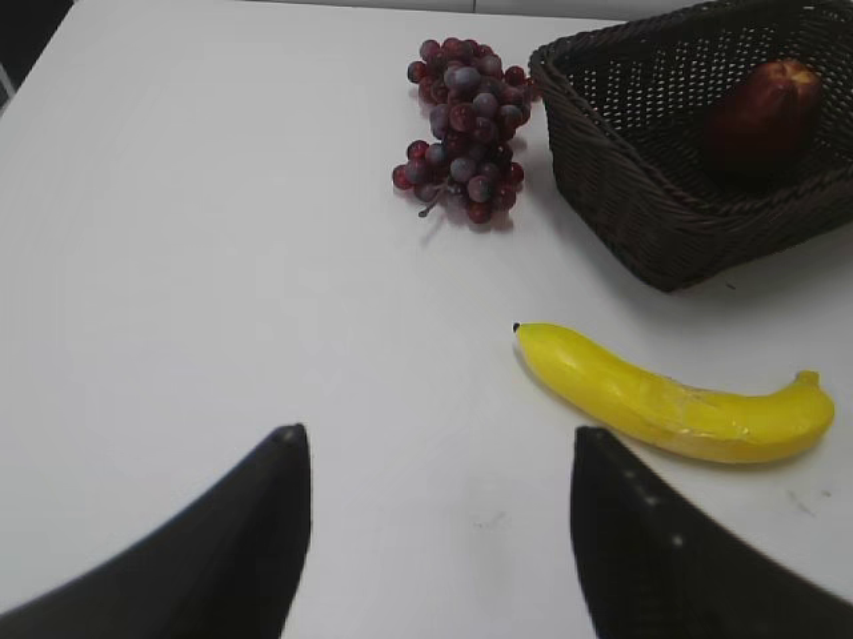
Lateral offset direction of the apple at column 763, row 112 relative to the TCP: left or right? right
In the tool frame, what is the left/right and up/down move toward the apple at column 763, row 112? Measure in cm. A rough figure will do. 22 cm to the right; 3 cm up
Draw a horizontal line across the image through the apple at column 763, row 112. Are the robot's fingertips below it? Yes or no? yes
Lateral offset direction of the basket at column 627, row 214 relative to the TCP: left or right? right
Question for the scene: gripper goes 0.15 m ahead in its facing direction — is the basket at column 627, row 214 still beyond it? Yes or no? yes
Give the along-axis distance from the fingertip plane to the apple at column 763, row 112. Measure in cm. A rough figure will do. around 37 cm
